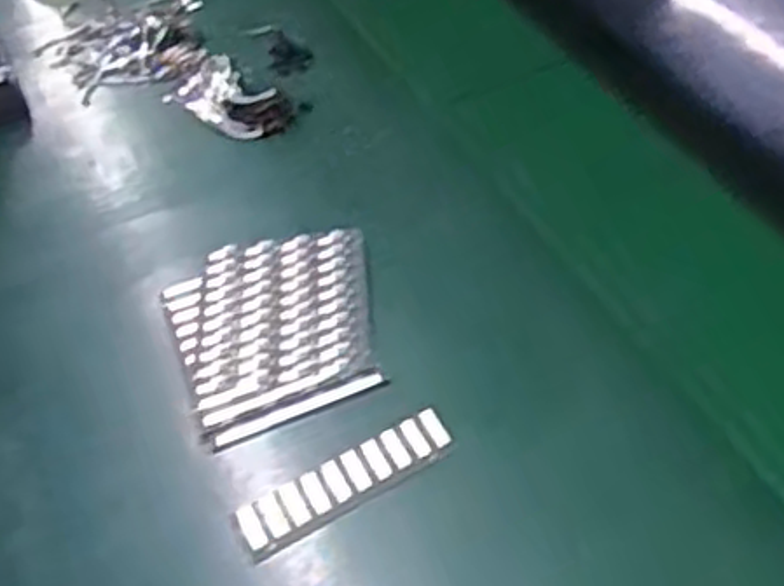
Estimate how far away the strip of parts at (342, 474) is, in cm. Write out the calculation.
Endpoints: (240, 540), (444, 424)
Physical span ≈ 10.5 cm
Span in pixels = sqrt((444 - 240)^2 + (540 - 424)^2) = 235 px
Focal length ≈ 1050 px
Depth = focal length * physical span / span in pixels = 1050 * 10.5 / 235 = 46.9 cm
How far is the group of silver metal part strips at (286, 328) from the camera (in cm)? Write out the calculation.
Endpoints: (177, 362), (370, 305)
Physical span ≈ 10.4 cm
Span in pixels = sqrt((370 - 177)^2 + (362 - 305)^2) = 201 px
Depth = focal length * physical span / span in pixels = 1050 * 10.4 / 201 = 54.3 cm
